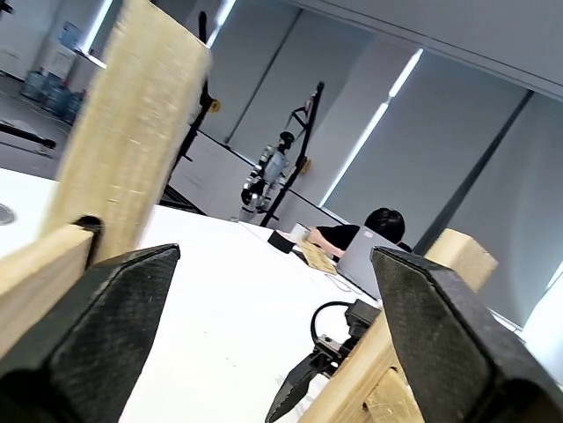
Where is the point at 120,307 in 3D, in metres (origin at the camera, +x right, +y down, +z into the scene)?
(-0.039, 0.018, 0.064)

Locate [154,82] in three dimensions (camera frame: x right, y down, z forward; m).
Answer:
(-0.047, -0.054, 0.098)

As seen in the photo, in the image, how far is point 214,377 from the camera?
0.268 metres

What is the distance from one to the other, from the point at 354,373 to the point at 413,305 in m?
0.109

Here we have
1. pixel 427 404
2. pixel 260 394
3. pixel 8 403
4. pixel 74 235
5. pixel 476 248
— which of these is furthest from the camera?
pixel 260 394

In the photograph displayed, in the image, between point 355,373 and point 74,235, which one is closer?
point 74,235

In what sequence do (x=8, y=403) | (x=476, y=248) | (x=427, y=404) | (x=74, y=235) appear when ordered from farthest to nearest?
(x=476, y=248) > (x=74, y=235) > (x=427, y=404) > (x=8, y=403)

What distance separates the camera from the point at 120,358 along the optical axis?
0.211ft

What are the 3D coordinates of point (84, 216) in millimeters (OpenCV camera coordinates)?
(-70, -5, 95)

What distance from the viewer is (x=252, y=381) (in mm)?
294

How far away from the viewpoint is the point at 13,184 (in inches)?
13.96

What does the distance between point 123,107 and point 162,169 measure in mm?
24

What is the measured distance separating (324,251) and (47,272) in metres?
1.132

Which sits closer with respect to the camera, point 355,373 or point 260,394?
point 355,373

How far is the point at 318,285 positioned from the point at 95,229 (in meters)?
0.724

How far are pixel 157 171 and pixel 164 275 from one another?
0.041 metres

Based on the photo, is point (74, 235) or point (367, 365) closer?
point (74, 235)

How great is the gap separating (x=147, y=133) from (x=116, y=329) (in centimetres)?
7.1

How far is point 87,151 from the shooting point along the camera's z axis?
0.095 metres

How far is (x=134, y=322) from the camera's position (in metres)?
0.071

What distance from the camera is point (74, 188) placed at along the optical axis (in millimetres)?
95

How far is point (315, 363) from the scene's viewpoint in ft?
0.786

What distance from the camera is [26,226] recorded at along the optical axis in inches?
11.97
